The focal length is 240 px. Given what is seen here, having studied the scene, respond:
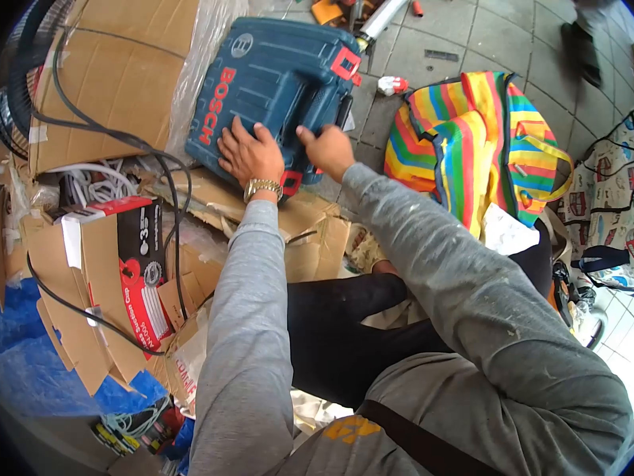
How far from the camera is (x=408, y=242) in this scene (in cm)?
28.0

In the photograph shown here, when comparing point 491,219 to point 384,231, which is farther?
point 491,219

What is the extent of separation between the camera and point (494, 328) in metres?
0.164

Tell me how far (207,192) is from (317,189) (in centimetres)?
34.4

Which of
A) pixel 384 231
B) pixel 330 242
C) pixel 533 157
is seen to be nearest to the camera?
pixel 384 231

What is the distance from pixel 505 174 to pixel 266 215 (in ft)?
1.691

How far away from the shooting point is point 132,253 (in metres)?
0.377

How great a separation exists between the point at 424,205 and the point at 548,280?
444 mm

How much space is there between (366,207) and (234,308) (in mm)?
215

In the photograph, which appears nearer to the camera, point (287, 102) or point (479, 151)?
point (479, 151)

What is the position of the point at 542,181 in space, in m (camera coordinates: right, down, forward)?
(0.528, -0.133, 0.374)

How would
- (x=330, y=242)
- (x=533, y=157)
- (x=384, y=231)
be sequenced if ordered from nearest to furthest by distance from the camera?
(x=384, y=231) < (x=533, y=157) < (x=330, y=242)

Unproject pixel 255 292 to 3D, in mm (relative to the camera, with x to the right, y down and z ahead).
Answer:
(-75, 66, 285)

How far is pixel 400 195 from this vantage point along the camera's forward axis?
11.91 inches

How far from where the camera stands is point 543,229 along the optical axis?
16.14 inches

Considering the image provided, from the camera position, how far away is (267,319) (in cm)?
26.6

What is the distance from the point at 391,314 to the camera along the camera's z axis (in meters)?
0.740

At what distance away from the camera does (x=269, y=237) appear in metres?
0.346

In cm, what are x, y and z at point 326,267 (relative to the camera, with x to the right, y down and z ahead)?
(2.7, 8.3, 68.8)

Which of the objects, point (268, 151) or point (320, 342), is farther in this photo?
point (320, 342)

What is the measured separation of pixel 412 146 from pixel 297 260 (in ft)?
1.143

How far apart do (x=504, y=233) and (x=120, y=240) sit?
29.68 inches

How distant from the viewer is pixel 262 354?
0.235m
